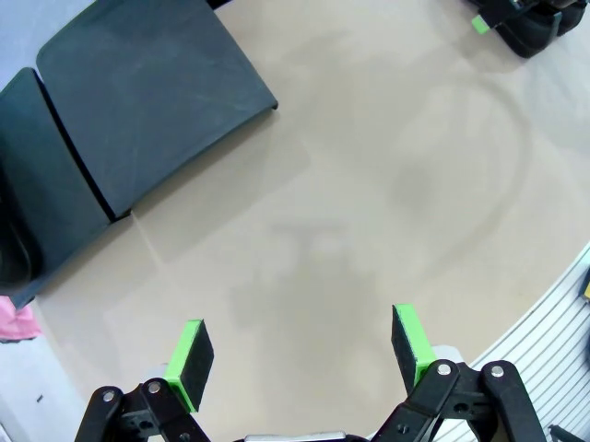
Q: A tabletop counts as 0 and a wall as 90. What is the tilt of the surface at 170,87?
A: about 13 deg
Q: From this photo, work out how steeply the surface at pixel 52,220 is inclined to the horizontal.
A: about 14 deg
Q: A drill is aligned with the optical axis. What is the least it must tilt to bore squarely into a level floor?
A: about 5 deg
